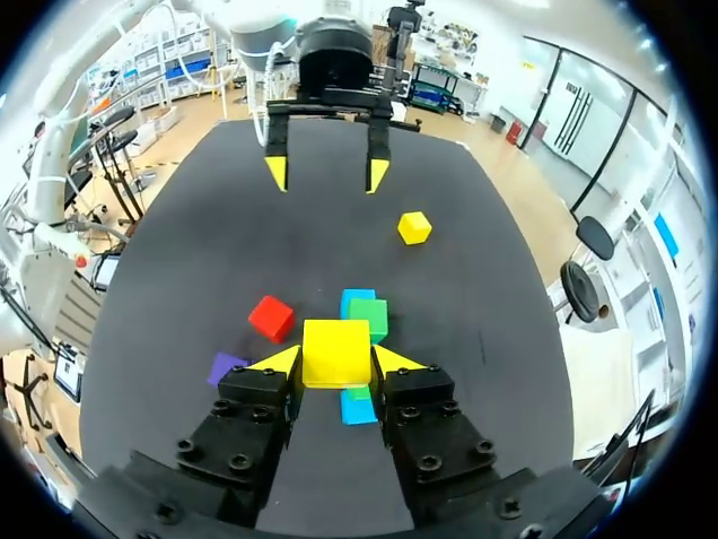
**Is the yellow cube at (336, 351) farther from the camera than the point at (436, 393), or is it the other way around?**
the yellow cube at (336, 351)

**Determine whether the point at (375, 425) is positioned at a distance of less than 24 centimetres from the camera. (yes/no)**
yes

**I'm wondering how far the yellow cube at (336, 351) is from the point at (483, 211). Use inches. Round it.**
16 inches

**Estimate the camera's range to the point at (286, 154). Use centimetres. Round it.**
21 centimetres

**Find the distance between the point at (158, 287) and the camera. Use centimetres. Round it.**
21 centimetres

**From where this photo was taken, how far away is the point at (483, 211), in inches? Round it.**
16 inches

